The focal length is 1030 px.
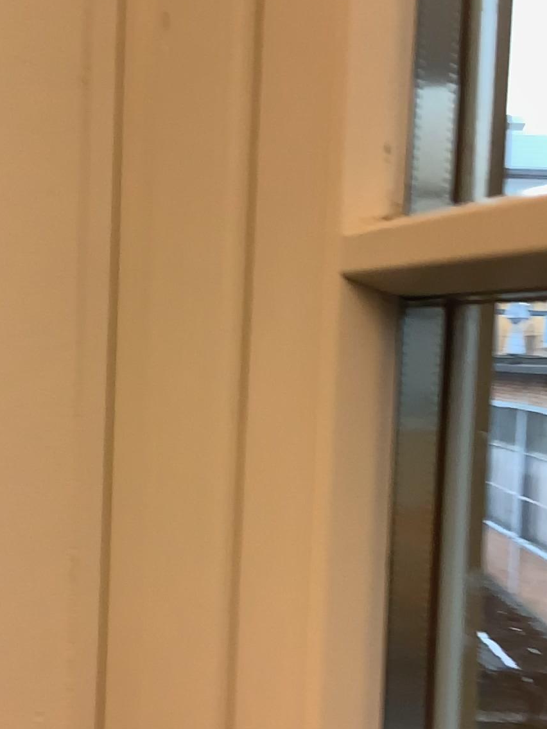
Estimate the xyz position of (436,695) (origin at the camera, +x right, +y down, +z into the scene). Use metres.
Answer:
(0.07, 0.14, 0.44)

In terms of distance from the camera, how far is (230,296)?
1.60 feet

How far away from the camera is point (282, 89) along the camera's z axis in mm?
456

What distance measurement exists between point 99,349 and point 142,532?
0.39 ft

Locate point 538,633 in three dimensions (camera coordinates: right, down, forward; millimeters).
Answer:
(198, 202, 775)

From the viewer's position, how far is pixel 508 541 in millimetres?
762

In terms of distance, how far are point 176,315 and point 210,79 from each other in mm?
119

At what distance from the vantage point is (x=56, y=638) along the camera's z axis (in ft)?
2.01

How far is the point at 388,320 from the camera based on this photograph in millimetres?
406

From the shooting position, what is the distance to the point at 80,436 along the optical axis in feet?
2.02

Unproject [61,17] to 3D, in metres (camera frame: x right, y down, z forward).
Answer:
(-0.13, -0.21, 0.61)

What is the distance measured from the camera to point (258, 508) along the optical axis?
0.46 meters

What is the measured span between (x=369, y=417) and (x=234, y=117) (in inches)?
6.7

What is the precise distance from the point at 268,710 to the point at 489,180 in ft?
0.86

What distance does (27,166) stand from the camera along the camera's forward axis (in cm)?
60

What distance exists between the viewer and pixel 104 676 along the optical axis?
61 cm

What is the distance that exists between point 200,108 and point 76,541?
270 millimetres
